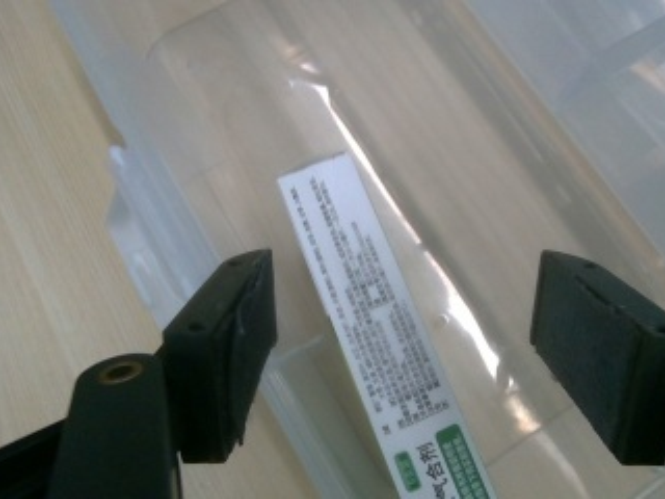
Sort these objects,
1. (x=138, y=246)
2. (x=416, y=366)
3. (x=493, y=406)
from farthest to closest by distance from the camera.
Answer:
(x=493, y=406)
(x=138, y=246)
(x=416, y=366)

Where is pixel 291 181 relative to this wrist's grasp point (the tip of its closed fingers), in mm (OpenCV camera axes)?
(-30, -29, 40)

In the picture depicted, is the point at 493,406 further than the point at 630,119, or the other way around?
the point at 630,119

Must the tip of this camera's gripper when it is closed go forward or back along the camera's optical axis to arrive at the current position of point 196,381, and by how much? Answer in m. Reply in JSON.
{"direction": "back", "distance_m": 0.041}

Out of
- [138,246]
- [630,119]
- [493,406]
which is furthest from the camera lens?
[630,119]

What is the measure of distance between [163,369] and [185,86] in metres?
0.24

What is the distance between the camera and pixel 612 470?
216 mm

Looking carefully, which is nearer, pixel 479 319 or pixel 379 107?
pixel 479 319

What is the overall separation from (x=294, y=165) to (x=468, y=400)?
158 millimetres

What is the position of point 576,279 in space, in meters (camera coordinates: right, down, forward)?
(0.047, 0.006, 0.083)

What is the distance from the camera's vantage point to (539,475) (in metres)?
0.22

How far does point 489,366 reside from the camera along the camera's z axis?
0.753ft

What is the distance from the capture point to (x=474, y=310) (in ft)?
0.77

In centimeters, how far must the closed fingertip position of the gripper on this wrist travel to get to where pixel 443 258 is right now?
13.8

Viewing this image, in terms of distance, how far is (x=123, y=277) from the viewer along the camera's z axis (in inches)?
9.86

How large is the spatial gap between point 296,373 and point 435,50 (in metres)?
0.20

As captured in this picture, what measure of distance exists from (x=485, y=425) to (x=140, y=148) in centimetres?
20.0

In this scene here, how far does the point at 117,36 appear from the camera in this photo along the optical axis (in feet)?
0.93

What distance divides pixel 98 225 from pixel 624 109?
12.19 inches

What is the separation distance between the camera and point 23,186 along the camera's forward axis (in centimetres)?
26.6

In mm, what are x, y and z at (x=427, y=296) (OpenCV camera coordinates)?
(51, 25, 239)

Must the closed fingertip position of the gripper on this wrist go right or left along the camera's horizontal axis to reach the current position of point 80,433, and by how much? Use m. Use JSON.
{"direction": "left", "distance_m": 0.047}

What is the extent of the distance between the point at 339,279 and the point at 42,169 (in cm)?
21.5

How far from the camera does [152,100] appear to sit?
0.895 feet

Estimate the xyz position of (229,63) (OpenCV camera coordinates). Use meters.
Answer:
(-0.061, -0.112, 0.275)

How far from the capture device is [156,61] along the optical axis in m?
0.28

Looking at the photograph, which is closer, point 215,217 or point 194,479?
point 194,479
